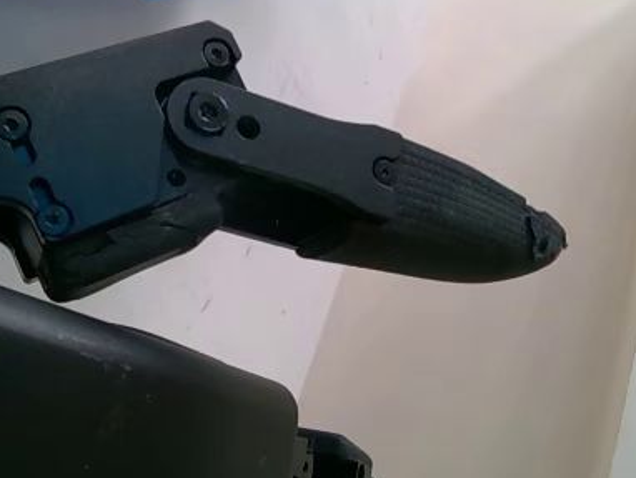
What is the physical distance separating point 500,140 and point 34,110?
512 millimetres

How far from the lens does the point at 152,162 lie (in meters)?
0.080

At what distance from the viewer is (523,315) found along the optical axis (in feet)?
1.665

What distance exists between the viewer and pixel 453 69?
57.4 cm

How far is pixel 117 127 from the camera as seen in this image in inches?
3.06

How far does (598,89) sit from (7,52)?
459mm

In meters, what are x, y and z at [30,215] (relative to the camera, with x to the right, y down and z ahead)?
(-0.033, -0.003, 0.072)

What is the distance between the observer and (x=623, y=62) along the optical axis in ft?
1.745

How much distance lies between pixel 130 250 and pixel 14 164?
0.66 inches

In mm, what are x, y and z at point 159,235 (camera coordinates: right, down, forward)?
(-20, 0, 80)

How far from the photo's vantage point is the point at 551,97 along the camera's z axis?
1.780 feet

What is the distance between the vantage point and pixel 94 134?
3.00 inches

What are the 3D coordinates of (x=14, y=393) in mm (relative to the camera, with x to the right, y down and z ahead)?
(-28, 14, 57)

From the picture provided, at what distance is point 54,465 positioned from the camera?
0.196 ft

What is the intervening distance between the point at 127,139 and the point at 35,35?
177 mm

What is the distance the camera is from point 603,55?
53.7 cm
